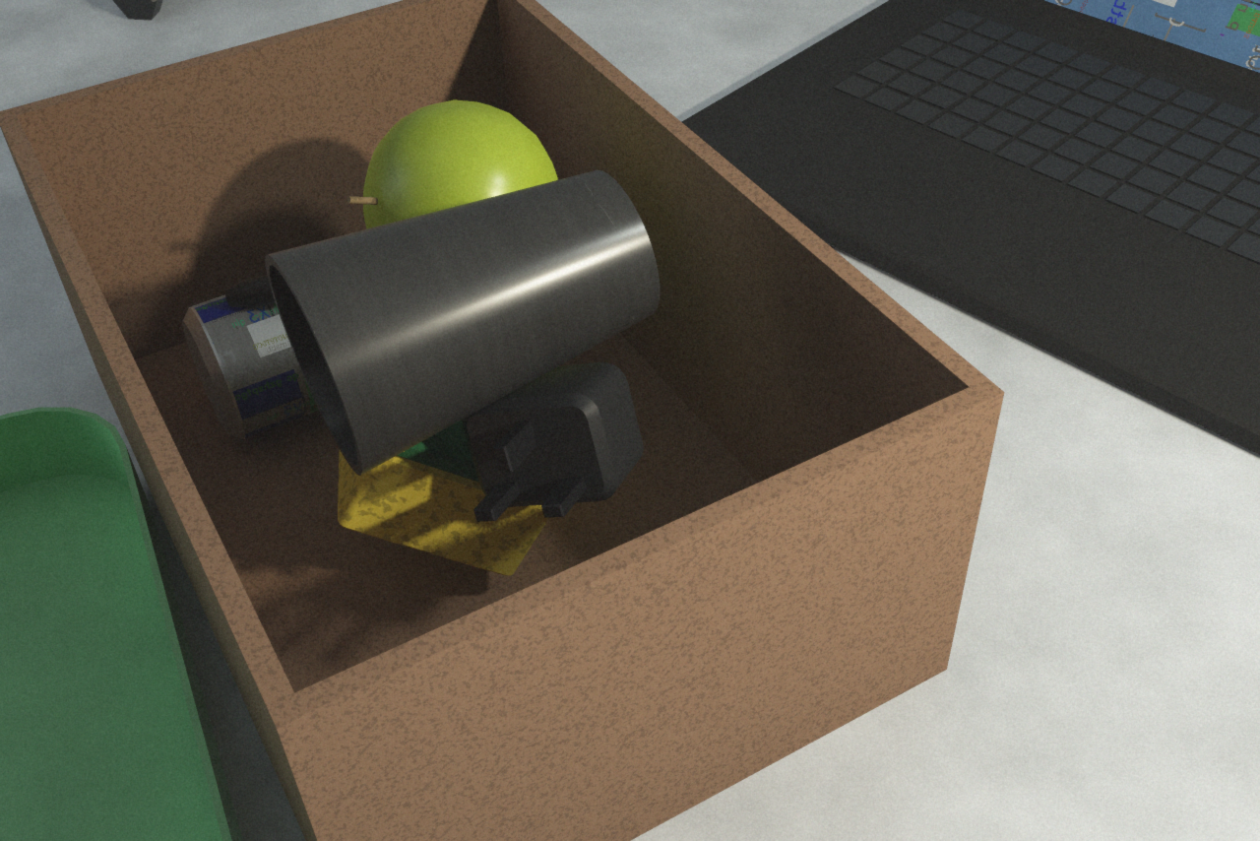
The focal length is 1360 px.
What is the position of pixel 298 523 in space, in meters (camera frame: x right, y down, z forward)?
(-0.120, 0.037, 0.491)

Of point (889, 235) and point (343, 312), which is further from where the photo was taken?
point (889, 235)

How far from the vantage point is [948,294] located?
0.57 meters

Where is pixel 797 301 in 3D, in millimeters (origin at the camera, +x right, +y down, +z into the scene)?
(52, -37, 423)

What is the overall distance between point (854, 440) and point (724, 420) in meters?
0.16

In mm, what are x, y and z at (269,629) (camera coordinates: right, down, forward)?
(-121, 70, 456)

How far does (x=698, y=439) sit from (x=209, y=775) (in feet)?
0.72

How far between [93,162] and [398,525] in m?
0.19

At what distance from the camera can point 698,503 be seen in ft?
1.61

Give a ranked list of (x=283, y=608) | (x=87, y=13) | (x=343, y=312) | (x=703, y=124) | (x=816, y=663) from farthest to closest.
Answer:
(x=87, y=13) > (x=703, y=124) > (x=283, y=608) > (x=816, y=663) > (x=343, y=312)

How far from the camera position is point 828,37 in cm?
72.6

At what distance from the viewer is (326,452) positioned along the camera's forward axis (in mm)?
518

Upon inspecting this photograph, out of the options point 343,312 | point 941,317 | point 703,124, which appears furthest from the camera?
point 703,124

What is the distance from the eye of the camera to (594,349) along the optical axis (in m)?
0.56

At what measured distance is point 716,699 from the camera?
0.38m

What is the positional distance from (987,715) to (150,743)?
262mm

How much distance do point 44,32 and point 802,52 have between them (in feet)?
1.43

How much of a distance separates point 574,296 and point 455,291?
3.5cm

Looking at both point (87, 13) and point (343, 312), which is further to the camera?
point (87, 13)

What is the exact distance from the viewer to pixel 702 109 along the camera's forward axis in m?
0.68

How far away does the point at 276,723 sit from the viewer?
0.29 meters

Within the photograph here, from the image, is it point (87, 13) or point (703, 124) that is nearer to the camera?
point (703, 124)

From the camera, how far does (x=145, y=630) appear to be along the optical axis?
0.46 meters
